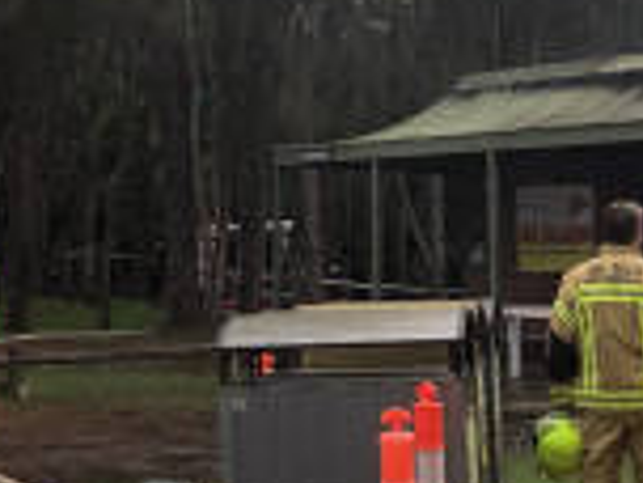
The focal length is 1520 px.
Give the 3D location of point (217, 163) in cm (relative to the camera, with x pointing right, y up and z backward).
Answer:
(-186, 138, -2675)

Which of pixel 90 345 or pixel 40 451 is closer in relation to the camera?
pixel 40 451

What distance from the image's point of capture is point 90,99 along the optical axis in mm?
32062

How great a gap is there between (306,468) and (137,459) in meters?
7.48

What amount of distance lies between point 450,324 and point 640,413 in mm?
960

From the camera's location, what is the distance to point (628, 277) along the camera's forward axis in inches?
234

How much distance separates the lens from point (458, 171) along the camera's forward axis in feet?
74.2

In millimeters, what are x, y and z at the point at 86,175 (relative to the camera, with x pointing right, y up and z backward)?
(-5685, 1578, -36290)

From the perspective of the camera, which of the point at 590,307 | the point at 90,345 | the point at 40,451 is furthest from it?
the point at 90,345

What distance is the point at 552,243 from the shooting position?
2049cm

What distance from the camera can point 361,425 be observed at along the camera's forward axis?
4652 millimetres

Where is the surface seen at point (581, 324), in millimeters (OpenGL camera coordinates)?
(1007, -323, -5985)

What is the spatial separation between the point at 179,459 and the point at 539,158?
9.71m

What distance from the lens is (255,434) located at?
15.6 ft

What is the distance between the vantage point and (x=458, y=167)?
72.6 feet

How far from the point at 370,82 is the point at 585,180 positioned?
28.4 feet

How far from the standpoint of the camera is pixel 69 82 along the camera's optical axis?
28.1m

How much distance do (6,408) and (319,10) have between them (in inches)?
527

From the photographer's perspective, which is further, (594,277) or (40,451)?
(40,451)

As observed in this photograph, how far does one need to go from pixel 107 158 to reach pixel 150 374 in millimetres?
16672

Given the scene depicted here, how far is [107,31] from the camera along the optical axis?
25.8 metres

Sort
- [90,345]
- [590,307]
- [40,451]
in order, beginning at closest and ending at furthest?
[590,307]
[40,451]
[90,345]
